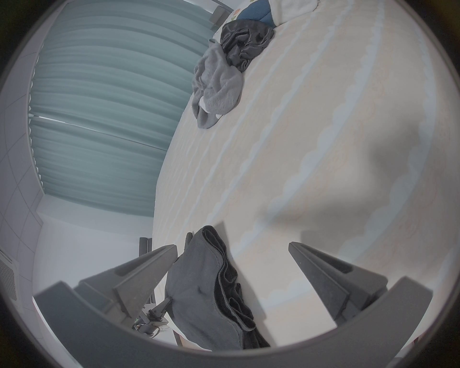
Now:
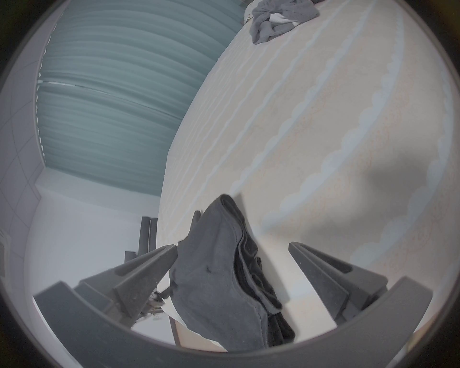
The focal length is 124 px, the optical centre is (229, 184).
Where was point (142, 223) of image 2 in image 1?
[140, 243]
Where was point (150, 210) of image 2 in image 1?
[146, 232]
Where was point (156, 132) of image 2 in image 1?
[145, 162]
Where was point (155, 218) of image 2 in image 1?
[151, 239]
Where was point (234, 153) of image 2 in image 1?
[179, 243]
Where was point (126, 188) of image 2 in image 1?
[122, 211]
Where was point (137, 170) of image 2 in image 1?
[132, 195]
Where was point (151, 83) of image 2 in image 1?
[135, 120]
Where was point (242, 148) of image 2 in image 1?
[181, 243]
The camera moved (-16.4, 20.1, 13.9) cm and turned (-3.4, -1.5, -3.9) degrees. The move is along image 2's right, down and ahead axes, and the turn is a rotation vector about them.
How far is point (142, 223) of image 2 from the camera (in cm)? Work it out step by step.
In image 1: (140, 243)
Lens distortion: too large to triangulate
Estimated depth: about 186.9 cm
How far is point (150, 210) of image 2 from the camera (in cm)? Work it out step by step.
In image 1: (146, 232)
Lens distortion: too large to triangulate
Estimated depth: about 205.0 cm
